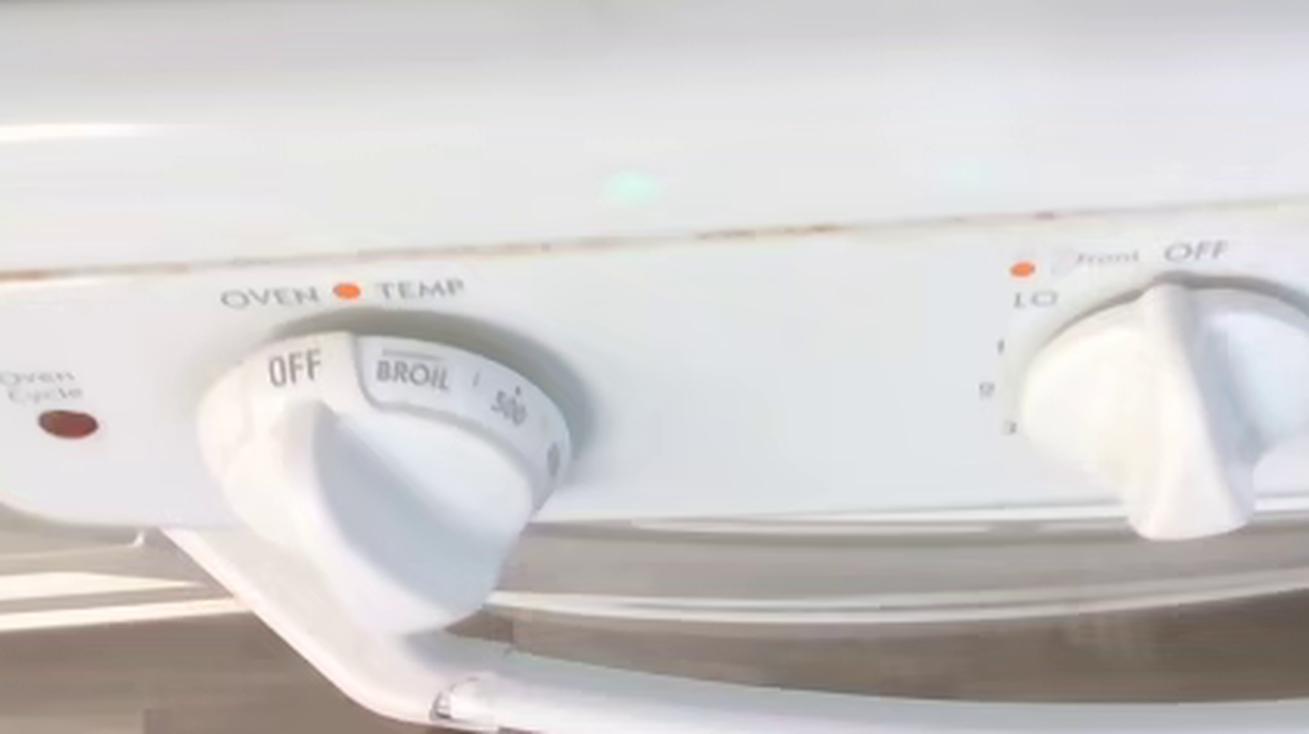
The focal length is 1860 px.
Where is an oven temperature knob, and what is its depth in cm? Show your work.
Pixel: (377, 464)
Edge pixels: (261, 349), (509, 551)
Apparent size = √((509 - 261)² + (551 - 349)²) = 320 px
Real size ≈ 5.5 cm
Depth = focal length × real size / apparent size = 1860 × 5.5 / 320 = 32.0 cm
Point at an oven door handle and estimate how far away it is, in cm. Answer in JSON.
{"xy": [931, 716], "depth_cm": 39.1}
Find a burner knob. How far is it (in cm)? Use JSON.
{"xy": [1183, 405], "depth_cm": 28.4}
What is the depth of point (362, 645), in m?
0.385
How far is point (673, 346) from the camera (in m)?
0.302
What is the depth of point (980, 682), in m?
1.159
